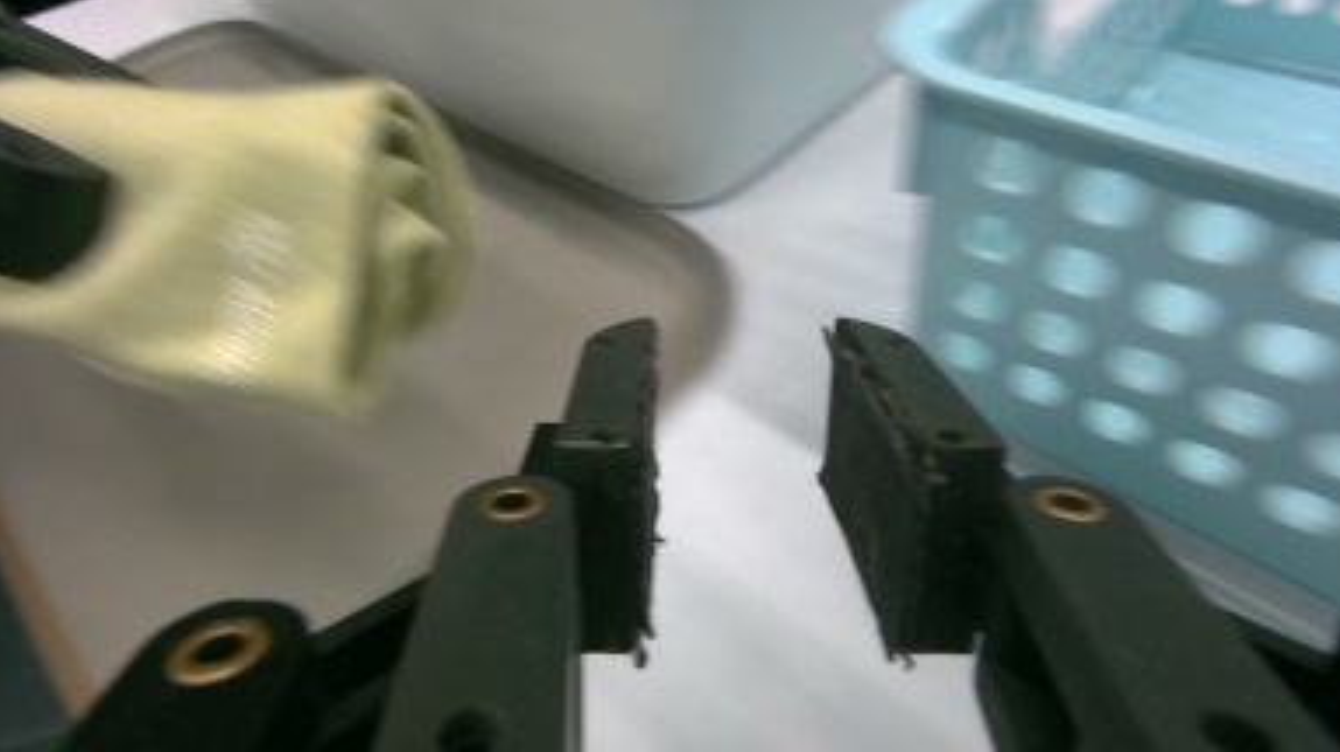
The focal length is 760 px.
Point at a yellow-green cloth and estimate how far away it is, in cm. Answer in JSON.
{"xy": [278, 253], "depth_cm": 11.8}
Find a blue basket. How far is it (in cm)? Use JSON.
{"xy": [1166, 166], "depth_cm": 10.3}
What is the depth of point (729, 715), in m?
0.132
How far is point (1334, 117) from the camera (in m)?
0.228
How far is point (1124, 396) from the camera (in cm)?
13.4
